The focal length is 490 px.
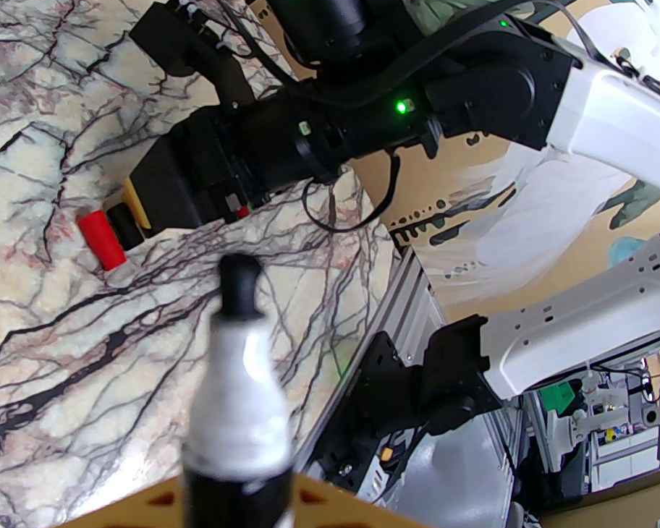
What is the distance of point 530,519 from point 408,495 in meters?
2.580

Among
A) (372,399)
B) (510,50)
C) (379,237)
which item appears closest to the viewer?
(510,50)

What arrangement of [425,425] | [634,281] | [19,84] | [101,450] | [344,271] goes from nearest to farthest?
[101,450] → [19,84] → [634,281] → [425,425] → [344,271]

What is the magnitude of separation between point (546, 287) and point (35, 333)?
685 mm

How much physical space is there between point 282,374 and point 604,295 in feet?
0.903

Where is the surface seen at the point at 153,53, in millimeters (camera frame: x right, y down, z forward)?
(-105, -132, 265)

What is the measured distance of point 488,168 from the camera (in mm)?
649

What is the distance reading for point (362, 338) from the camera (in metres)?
0.523

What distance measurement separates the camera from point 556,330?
35.2cm

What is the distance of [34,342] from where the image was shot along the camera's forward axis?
22.8 cm

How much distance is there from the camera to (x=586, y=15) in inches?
19.83

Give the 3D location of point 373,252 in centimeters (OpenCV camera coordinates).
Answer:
(5.6, -1.4, 61.4)

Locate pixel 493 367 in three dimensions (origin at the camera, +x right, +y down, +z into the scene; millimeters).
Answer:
(139, 85, 379)

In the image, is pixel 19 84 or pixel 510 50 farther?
pixel 19 84

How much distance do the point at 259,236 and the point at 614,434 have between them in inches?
177.49

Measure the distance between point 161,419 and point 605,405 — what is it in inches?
49.13

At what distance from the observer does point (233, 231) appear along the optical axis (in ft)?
1.323

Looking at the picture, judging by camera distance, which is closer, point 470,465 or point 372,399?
point 372,399

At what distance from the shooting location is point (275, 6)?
22.5cm

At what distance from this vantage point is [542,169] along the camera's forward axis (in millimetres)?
624

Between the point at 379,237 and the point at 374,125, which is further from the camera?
the point at 379,237

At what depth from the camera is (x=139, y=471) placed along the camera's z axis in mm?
256

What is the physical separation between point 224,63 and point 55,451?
0.822 feet
